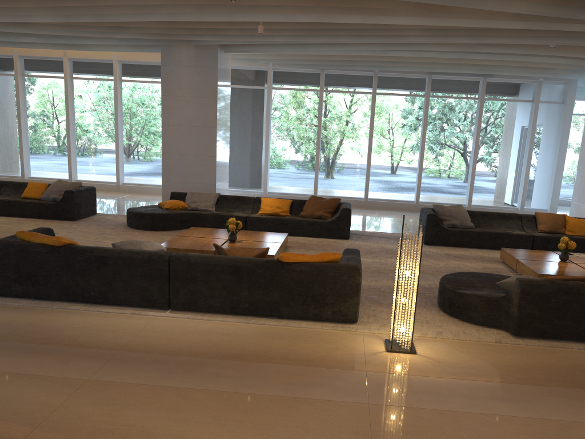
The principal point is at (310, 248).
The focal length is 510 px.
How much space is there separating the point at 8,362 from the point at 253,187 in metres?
10.6

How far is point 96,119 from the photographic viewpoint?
1398 centimetres

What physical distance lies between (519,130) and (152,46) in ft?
30.6

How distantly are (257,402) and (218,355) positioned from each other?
822mm

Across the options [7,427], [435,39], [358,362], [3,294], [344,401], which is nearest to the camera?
[7,427]

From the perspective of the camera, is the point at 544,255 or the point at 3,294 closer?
the point at 3,294

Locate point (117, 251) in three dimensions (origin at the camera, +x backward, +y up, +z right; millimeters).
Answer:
(-4971, -30, -1885)

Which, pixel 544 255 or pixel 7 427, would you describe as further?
pixel 544 255

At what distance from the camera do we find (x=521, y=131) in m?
13.3

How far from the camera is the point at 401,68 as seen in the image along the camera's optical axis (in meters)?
12.4

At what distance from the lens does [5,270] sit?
16.6 feet

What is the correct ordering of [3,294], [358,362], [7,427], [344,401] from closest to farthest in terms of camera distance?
[7,427] < [344,401] < [358,362] < [3,294]

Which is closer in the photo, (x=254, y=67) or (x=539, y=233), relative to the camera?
(x=539, y=233)

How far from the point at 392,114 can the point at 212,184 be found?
206 inches

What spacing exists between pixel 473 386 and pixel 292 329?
1.71 metres

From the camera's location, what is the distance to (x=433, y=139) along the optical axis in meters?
13.5

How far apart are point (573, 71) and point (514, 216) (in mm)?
4966

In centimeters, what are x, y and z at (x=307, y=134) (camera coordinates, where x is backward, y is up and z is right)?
(-1366, 309, -8)

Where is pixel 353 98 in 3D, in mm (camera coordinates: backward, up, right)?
(-13382, 3979, 1144)

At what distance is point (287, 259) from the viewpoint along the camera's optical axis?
484 centimetres

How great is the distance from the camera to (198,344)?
4326 millimetres

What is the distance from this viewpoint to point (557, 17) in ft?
23.9

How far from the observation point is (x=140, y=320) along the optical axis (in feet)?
15.7
